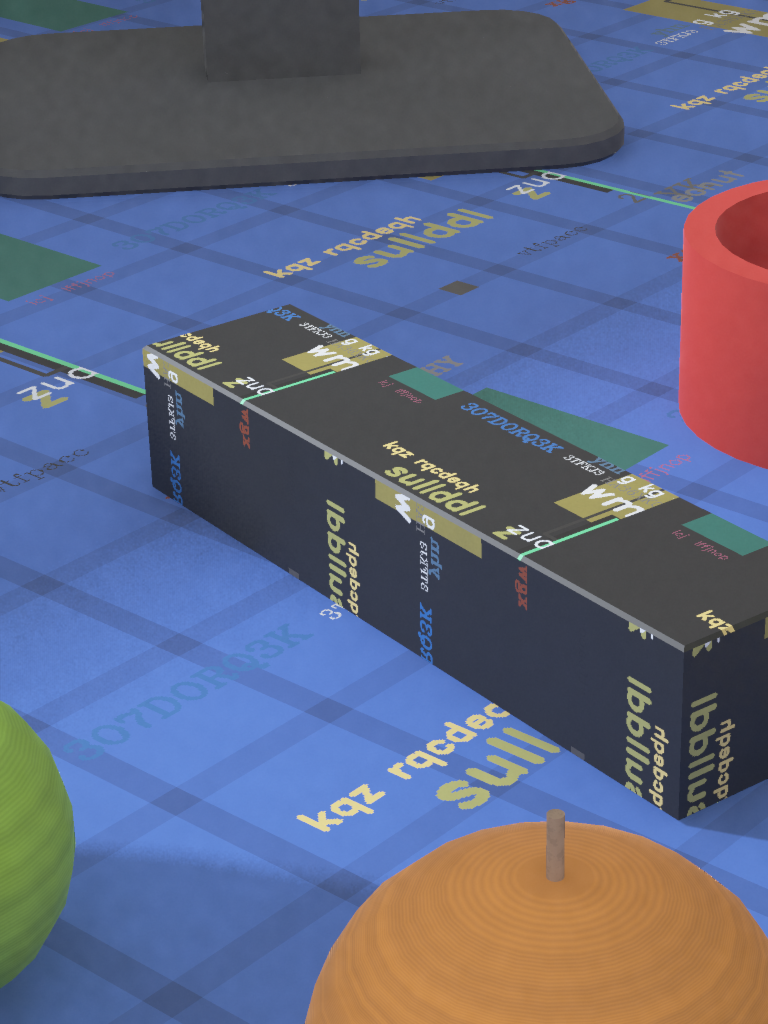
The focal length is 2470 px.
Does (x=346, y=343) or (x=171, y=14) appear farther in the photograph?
(x=171, y=14)

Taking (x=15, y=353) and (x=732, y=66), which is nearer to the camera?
(x=15, y=353)

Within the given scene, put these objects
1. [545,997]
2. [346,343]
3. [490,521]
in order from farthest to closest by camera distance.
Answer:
1. [346,343]
2. [490,521]
3. [545,997]

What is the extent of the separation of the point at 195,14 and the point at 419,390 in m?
0.484

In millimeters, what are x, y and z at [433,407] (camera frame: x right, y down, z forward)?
(11, -23, 551)

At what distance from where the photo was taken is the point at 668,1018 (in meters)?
0.323

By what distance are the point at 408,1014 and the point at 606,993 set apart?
26 mm

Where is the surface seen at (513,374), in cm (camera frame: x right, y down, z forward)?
(3.5, -3.7, 66.3)

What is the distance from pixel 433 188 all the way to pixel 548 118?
2.26 inches

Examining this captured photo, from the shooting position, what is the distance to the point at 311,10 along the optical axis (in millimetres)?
874

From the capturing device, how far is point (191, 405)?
0.576 metres

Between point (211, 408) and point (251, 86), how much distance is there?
33.2 centimetres

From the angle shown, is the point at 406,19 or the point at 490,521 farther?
the point at 406,19

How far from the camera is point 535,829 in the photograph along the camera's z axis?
35.2 cm

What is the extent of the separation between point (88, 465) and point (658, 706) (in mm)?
206

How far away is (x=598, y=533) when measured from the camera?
0.493 metres

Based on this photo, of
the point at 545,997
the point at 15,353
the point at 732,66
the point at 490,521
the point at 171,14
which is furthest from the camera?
the point at 171,14

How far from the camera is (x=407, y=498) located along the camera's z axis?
51.2cm

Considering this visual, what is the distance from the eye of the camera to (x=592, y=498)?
1.666 ft

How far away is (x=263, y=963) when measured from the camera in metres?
0.432

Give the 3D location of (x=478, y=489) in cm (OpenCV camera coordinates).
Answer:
(2.0, -0.5, 51.3)

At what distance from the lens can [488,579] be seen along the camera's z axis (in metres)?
0.496

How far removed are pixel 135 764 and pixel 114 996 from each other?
75 mm
